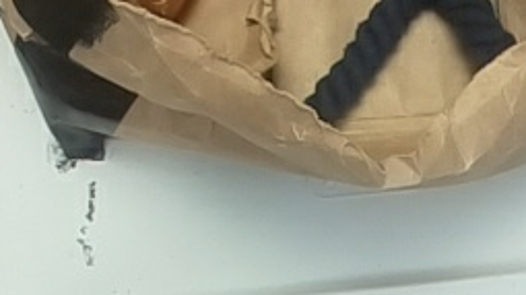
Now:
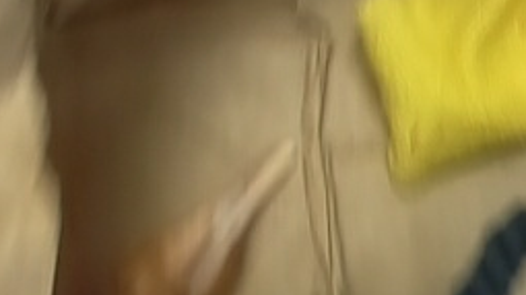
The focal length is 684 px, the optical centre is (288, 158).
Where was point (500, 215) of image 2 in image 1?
out of view
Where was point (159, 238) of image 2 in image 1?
out of view
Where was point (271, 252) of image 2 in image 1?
out of view
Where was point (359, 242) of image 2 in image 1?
out of view
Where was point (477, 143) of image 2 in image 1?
out of view
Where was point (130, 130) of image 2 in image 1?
out of view
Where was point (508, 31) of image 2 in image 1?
out of view
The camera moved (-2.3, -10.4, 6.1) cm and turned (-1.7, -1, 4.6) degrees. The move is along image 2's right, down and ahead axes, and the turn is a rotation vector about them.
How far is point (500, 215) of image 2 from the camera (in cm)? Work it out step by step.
Match in image 1: out of view, so can't triangulate
Estimated depth ≈ 21.8 cm
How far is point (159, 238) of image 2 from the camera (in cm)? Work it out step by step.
Match in image 1: out of view, so can't triangulate
Estimated depth ≈ 21.8 cm
